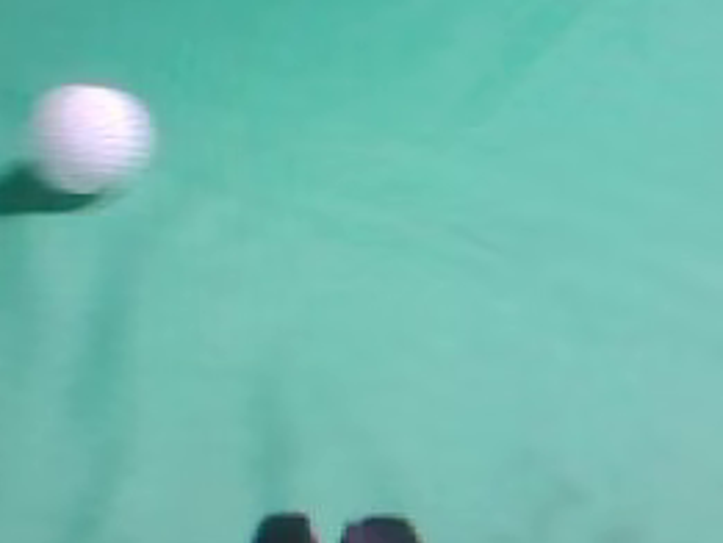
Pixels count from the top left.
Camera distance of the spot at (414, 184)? 49.4cm
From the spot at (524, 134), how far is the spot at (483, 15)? 9.5cm
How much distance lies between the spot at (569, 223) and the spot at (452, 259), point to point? 4.4cm
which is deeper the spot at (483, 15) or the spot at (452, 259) the spot at (483, 15)
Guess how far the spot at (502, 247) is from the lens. 46.2cm
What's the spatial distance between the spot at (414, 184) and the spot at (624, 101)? 9.3cm
